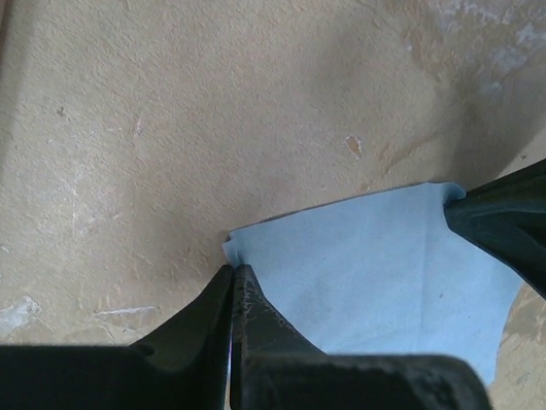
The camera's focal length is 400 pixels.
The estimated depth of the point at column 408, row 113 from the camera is 14 centimetres.
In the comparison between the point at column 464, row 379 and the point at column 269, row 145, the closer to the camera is the point at column 464, row 379.
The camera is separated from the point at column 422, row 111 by 14 centimetres.
